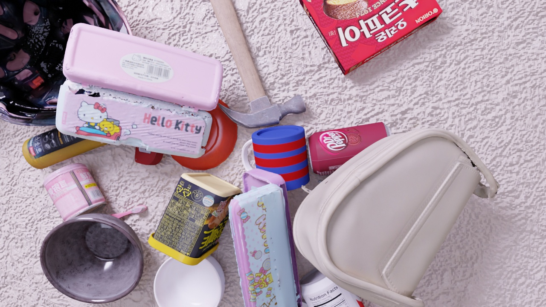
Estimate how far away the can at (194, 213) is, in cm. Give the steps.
Opposite edges: (216, 176), (174, 258)
Physical size ≈ 13.1 cm
Size in pixels = √((216 - 174)² + (258 - 176)²) = 92 px
Focal length ≈ 390 px
Depth = focal length · physical size / size in pixels = 390 · 13.1 / 92 = 55.5 cm
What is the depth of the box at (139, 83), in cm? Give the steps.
Opposite edges: (62, 70), (217, 104)
Physical size ≈ 21.3 cm
Size in pixels = √((217 - 62)² + (104 - 70)²) = 159 px
Depth = focal length · physical size / size in pixels = 390 · 21.3 / 159 = 52.2 cm
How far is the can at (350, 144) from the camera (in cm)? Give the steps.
Opposite edges: (308, 149), (390, 134)
Physical size ≈ 11.8 cm
Size in pixels = √((390 - 308)² + (149 - 134)²) = 83 px
Depth = focal length · physical size / size in pixels = 390 · 11.8 / 83 = 55.4 cm
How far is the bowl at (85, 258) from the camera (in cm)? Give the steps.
Opposite edges: (40, 260), (143, 260)
Physical size ≈ 15.8 cm
Size in pixels = 143 - 40 = 103 px
Depth = focal length · physical size / size in pixels = 390 · 15.8 / 103 = 59.8 cm
